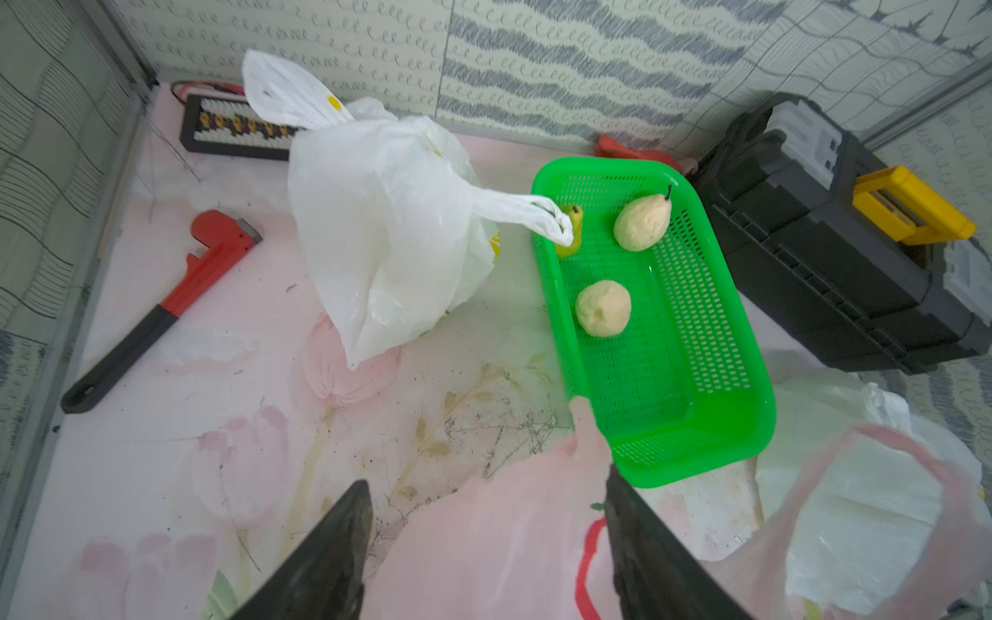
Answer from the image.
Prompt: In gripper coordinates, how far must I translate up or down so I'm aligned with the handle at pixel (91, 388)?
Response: Down 127 mm.

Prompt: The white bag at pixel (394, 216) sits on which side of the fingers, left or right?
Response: Left.

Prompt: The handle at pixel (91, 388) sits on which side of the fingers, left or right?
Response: Left.

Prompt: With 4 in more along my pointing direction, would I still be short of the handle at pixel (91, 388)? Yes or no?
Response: Yes.

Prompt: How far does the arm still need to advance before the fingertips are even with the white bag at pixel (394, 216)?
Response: 214 mm.

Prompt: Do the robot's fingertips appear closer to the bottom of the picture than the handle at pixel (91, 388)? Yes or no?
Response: Yes.

